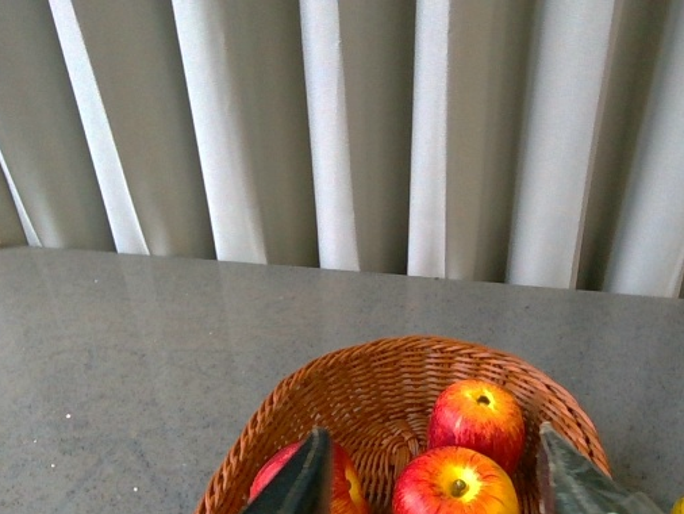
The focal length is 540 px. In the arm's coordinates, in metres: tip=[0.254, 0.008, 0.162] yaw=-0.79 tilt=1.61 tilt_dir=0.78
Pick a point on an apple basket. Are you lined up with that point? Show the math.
Apple basket: at (372, 392)
Going straight down, the gripper lands: below the picture
Gap right in the picture ≈ -0.011 m
Gap up in the picture ≈ 0.299 m
Picture right, in the arm's axes = (cos(yaw), sin(yaw)) = (cos(-0.79), sin(-0.79)) = (0.704, -0.710)
Picture up, in the arm's axes = (-sin(yaw), cos(yaw)) = (0.710, 0.704)
Move = gap right × picture right + gap up × picture up = -0.011 × (0.704, -0.710) + 0.299 × (0.710, 0.704) = (0.205, 0.218) m
Target = tip + move = (0.254, 0.008) + (0.205, 0.218) = (0.459, 0.226) m
Distance to move = √(0.205² + 0.218²) = 0.299 m
Lined up (within 0.02 m)? 0.299 ≥ 0.02, so no
